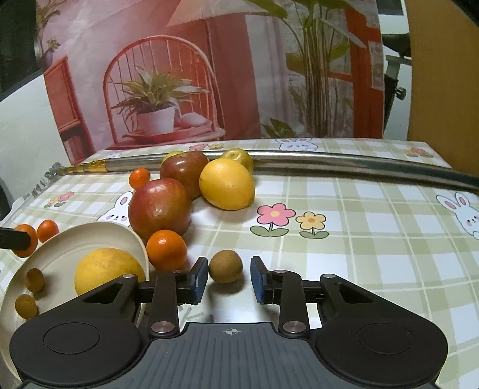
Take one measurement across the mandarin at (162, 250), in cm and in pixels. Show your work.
Actual size ~ 3.5 cm
Edge pixels: (146, 250), (187, 250)
Size in pixels = 187 - 146 = 41 px
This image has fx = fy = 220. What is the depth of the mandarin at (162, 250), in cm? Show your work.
Distance from the camera = focal length * actual size / size in pixels = 220 * 3.5 / 41 = 18.8 cm
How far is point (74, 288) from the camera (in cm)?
17.8
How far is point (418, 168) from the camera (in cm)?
22.7
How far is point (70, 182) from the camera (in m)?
0.439
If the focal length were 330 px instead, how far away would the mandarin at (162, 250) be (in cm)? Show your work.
Distance from the camera = focal length * actual size / size in pixels = 330 * 3.5 / 41 = 28.2 cm
